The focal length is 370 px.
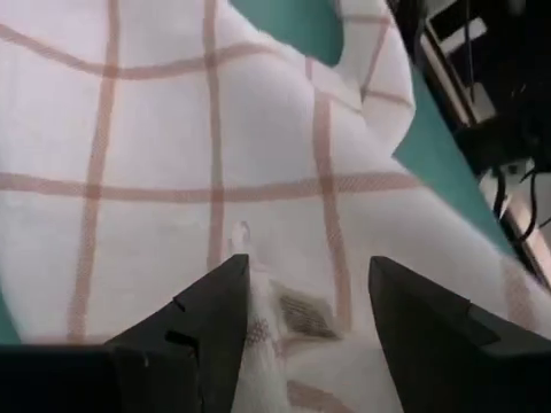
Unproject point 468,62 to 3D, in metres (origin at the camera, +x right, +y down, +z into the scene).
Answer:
(0.226, -0.168, 0.434)

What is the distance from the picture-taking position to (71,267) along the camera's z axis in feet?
0.552

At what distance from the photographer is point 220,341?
7.2cm

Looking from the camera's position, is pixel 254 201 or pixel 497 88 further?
pixel 497 88

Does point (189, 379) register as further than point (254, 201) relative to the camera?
No

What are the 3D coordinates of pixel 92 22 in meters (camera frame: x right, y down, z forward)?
(-0.103, -0.104, 0.209)

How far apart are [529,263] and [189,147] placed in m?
0.463

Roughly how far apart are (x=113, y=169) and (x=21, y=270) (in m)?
0.062

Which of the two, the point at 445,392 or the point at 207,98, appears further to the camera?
the point at 207,98

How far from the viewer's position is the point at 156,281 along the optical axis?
0.584ft

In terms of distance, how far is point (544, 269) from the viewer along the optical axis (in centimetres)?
49.4

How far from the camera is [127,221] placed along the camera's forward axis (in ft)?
0.606

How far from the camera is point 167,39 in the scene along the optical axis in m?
0.217

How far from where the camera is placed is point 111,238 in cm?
18.0

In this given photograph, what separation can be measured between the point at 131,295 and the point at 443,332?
0.145 meters

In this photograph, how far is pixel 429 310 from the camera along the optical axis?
0.235 feet

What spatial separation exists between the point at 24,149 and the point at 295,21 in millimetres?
250
